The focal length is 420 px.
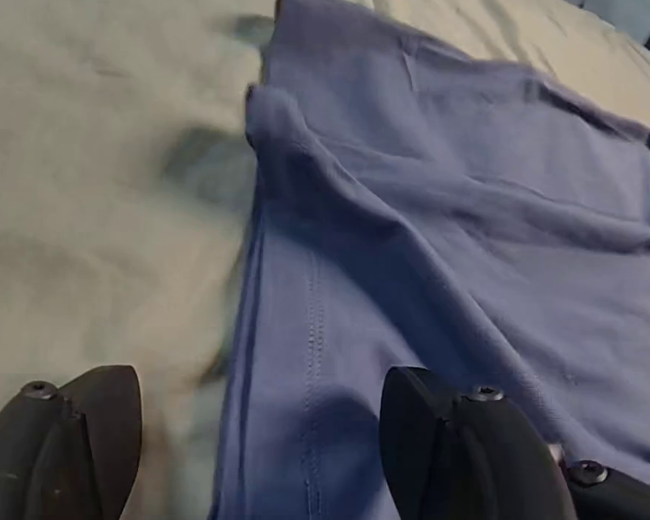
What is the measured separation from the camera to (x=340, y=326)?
0.137 meters

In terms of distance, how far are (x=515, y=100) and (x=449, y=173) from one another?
12.2 centimetres

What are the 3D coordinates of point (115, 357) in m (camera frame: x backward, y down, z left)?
(-0.109, 0.030, 0.058)

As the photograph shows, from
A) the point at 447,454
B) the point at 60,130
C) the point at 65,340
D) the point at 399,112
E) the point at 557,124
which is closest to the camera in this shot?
the point at 447,454

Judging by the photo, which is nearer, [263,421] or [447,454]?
[447,454]

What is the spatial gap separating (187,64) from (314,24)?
0.082m

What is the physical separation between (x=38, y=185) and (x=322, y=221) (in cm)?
10.9

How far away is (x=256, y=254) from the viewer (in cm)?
14.0

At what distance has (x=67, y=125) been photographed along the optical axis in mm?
147

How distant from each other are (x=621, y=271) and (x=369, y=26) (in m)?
0.213

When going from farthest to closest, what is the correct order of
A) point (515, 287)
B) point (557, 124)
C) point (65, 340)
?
point (557, 124) → point (515, 287) → point (65, 340)

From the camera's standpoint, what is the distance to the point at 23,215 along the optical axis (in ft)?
0.393

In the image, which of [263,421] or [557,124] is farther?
[557,124]

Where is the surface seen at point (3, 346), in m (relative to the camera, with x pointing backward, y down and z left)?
(-0.097, 0.030, 0.091)

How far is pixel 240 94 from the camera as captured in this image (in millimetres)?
190

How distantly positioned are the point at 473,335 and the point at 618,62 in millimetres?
707

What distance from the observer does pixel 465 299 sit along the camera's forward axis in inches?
5.83

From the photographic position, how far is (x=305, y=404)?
0.390 feet

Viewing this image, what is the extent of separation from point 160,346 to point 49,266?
0.149 ft

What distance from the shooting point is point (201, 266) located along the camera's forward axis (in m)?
0.134

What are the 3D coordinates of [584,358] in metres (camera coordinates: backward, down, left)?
(-0.164, 0.047, -0.116)

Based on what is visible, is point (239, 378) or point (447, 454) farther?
point (239, 378)

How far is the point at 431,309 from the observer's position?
14.9 centimetres
